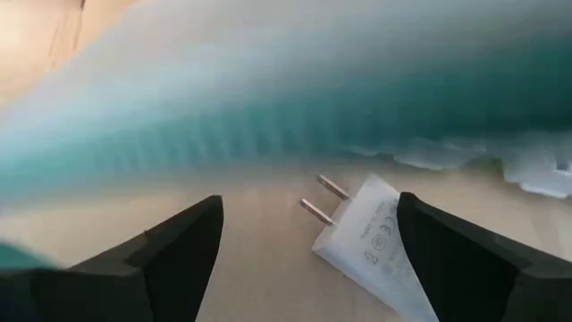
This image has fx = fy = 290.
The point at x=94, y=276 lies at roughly 4 cm from the camera.
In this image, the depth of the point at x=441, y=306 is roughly 8 cm.
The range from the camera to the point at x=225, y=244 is 11 cm.
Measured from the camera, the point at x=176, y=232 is 7 cm away.
